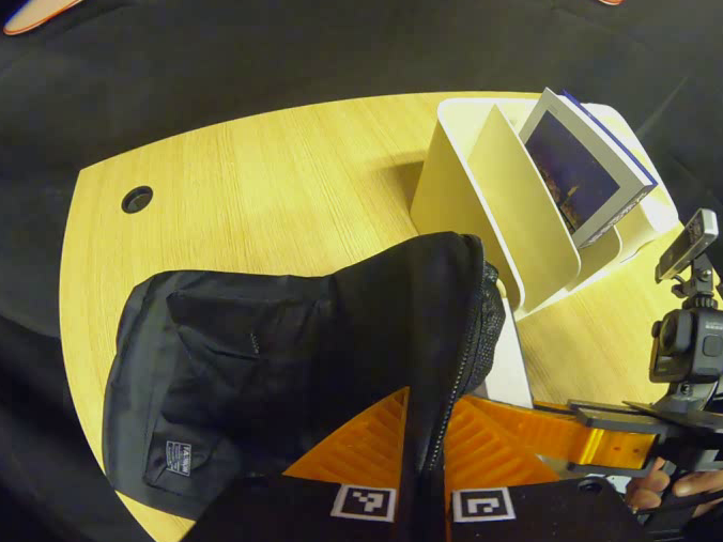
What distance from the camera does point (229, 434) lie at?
0.940ft

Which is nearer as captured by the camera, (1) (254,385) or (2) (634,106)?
(1) (254,385)

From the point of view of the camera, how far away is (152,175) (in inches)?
19.12

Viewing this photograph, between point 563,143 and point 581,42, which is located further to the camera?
point 581,42

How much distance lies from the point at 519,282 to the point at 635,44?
0.68m

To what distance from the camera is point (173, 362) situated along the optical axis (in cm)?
30.5

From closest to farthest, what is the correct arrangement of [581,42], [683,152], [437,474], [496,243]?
1. [437,474]
2. [496,243]
3. [581,42]
4. [683,152]

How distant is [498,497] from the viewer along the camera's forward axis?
6.0 cm

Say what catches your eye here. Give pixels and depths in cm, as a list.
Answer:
- bench (250, 181): 48.4 cm

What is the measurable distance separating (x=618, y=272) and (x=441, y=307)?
0.50 metres

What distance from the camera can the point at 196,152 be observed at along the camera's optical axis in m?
0.51

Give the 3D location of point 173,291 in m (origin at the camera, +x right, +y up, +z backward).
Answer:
(-0.209, -0.026, -0.339)

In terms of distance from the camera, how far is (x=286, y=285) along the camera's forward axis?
359 mm

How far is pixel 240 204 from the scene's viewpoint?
464 millimetres

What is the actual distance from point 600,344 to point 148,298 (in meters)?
0.58

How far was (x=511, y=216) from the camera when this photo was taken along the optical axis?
0.37m

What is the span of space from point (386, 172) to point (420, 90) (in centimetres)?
26.6

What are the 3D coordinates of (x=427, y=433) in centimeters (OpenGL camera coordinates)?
(2.0, -6.1, -10.0)
